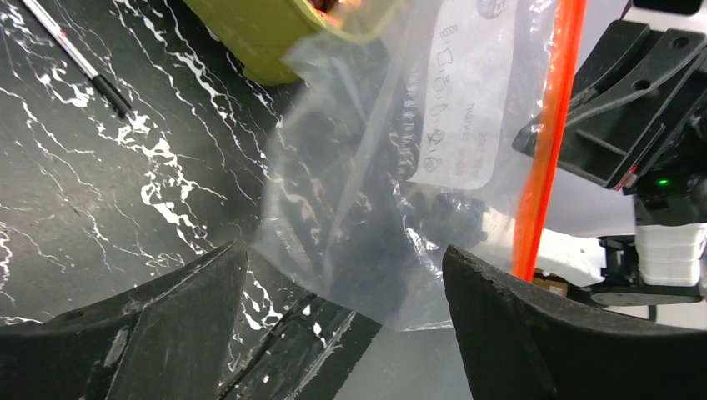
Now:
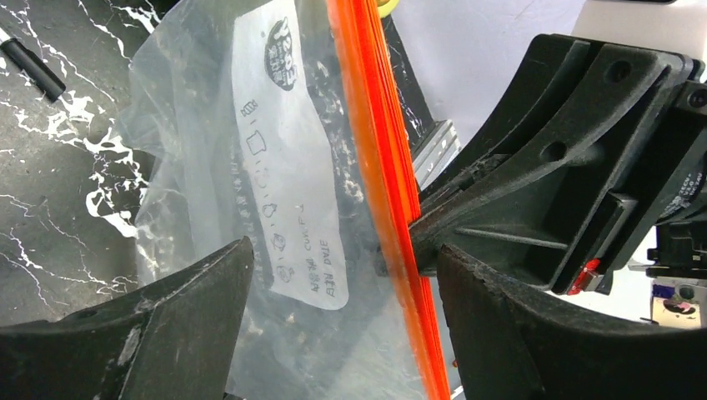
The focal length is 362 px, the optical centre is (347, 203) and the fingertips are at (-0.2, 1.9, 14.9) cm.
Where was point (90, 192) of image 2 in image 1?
[144, 186]
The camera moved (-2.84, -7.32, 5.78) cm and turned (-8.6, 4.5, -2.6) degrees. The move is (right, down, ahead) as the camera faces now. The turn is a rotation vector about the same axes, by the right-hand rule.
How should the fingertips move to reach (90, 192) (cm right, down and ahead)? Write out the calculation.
Same point in image 1: (144, 186)
Lens distortion: small
Without the rotation = (144, 186) rotated by (8.6, -4.5, 2.6) degrees = (102, 118)
Shift in y = 118 - 192 = -74 px
Pixels from centre = 118 - 203 = -85 px
Depth = (focal length * move down - pixels from centre * move ahead) / shift = (362 * (-7.32) - (-85) * 5.78) / (-74) = (-2649.84 - (-491.3)) / (-74) = -2158.54 / (-74) = 29.2 cm
Right of the camera ≈ -21.0 cm
Down from the camera ≈ -0.9 cm
Offset = (right, down, depth) - fingertips = (-21.0, -0.9, 29.2) - (-0.2, 1.9, 14.9) = (-20.8, -2.8, 14.3) cm
Between the fingers? no
